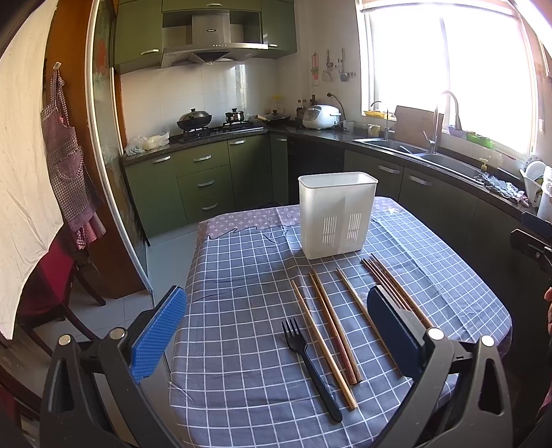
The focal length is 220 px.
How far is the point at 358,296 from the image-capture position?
1.116 ft

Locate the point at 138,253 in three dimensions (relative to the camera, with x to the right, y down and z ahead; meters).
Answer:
(-0.934, 0.195, 1.251)

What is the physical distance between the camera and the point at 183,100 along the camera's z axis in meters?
1.76

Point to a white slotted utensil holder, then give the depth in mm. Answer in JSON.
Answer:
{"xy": [336, 215], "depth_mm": 383}

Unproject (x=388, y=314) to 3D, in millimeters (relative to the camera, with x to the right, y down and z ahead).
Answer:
(50, 40, 81)

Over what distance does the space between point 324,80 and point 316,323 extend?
2.09 metres

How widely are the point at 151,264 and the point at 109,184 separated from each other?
769mm

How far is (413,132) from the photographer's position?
116.7cm

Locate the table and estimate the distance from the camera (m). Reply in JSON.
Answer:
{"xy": [236, 265], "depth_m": 0.429}

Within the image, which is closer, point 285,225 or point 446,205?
point 285,225

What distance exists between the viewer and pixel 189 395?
0.20 meters

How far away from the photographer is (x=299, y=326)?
0.30 meters

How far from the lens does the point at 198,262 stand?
1.448 feet

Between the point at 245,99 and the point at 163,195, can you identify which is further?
the point at 245,99

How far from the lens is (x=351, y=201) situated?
372 mm

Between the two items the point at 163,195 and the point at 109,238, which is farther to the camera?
the point at 163,195

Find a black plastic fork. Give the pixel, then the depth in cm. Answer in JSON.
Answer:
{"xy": [312, 371], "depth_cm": 23.2}

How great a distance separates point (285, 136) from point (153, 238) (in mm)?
1418

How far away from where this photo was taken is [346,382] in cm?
21.1

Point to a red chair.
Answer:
(48, 290)

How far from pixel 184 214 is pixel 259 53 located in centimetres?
179.1
